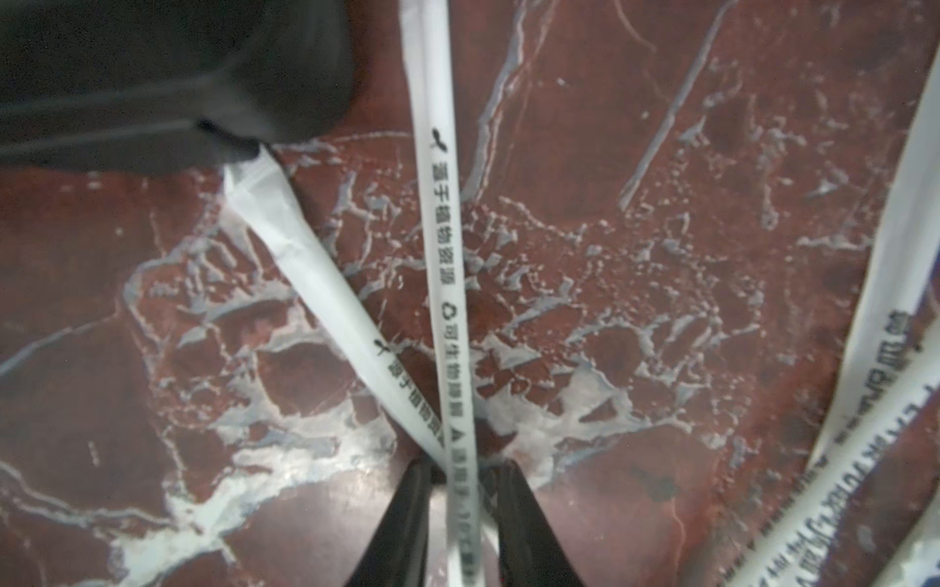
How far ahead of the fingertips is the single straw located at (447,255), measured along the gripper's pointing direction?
Approx. 17 mm
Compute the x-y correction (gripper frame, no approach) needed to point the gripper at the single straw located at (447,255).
Left by 5 mm; up by 57 mm
